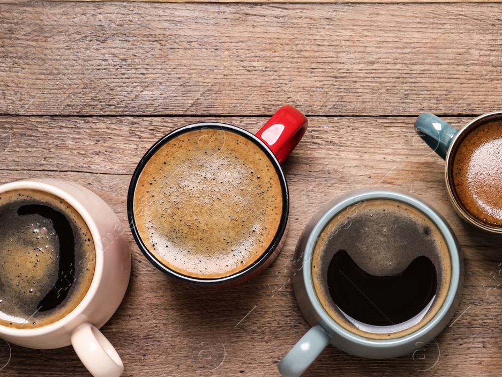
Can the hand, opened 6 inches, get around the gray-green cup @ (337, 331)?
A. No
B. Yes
B. Yes
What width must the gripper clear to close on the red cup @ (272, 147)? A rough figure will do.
3 inches
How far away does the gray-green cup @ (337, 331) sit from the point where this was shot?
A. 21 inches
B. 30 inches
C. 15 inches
C. 15 inches
